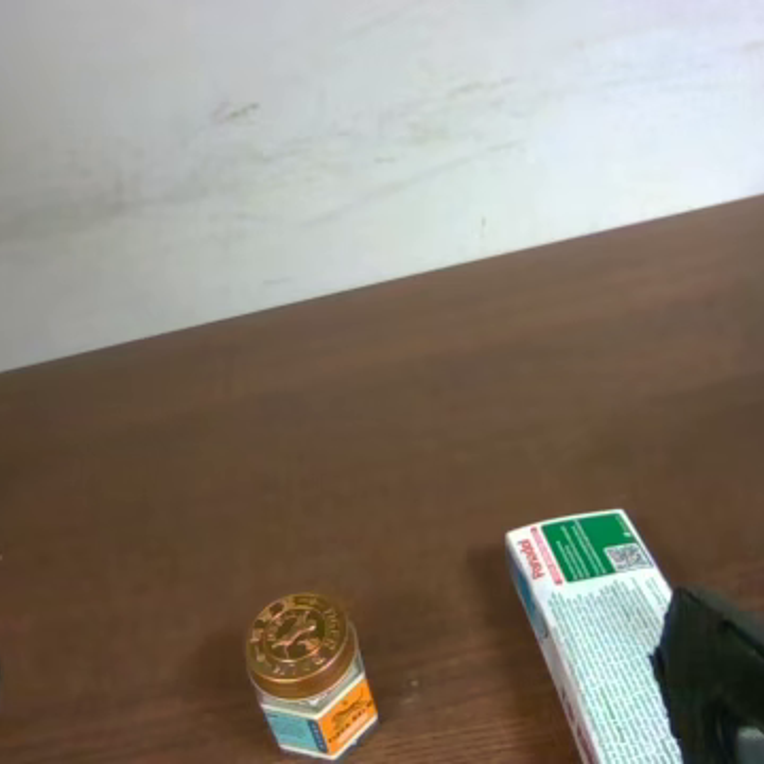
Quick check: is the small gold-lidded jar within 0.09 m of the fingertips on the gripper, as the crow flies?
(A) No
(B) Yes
A
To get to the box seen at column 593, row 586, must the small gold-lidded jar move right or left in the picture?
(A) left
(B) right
B
